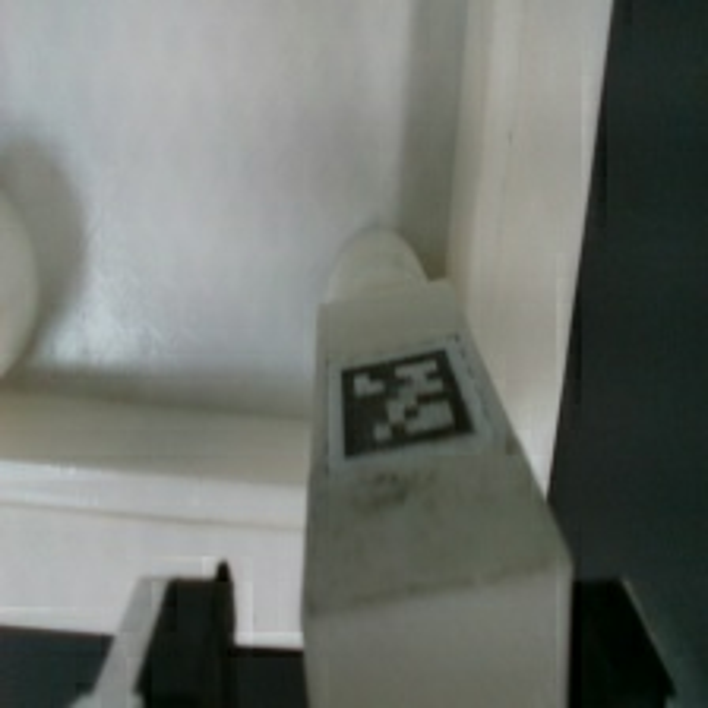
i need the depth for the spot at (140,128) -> The camera is 14.0cm from the spot at (140,128).
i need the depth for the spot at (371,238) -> The camera is 14.3cm from the spot at (371,238).
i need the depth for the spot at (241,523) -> The camera is 13.5cm from the spot at (241,523).
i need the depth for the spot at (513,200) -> The camera is 12.0cm from the spot at (513,200).
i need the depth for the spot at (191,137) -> The camera is 14.1cm from the spot at (191,137).
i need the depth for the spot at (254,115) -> The camera is 14.1cm from the spot at (254,115).
